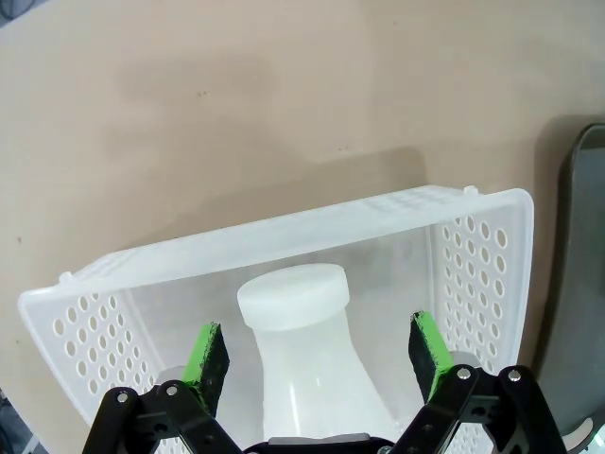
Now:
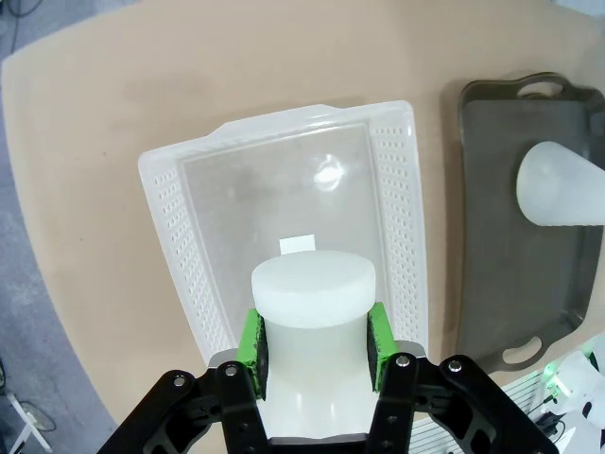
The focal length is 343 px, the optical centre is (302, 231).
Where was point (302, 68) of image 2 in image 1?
[315, 95]
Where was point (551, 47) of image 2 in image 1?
out of view
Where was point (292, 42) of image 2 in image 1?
[297, 44]
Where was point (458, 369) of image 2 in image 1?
on the gripper
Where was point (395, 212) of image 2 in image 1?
[463, 345]
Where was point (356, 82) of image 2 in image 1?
[414, 121]
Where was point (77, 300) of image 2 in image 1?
[29, 403]
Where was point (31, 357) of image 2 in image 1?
hidden
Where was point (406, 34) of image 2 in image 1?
[494, 37]
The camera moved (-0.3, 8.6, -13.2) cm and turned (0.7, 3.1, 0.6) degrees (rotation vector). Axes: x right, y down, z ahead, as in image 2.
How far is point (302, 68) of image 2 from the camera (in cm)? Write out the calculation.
Same point in image 1: (315, 95)
Lens distortion: too large to triangulate
Depth ≈ 29.4 cm
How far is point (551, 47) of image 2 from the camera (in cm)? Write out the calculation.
Same point in image 1: out of view, so can't triangulate
Depth ≈ 31.2 cm
